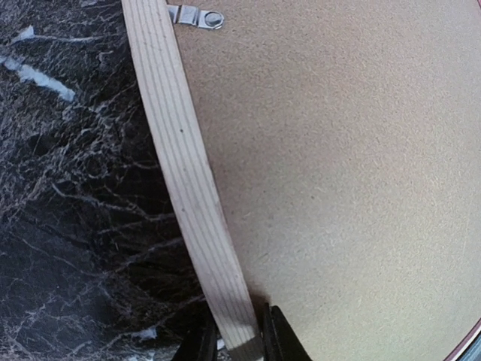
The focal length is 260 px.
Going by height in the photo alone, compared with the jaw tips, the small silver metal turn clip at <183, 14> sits higher.
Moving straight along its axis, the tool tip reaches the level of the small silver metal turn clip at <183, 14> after 3.7 centimeters.
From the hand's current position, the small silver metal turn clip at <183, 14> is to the left.
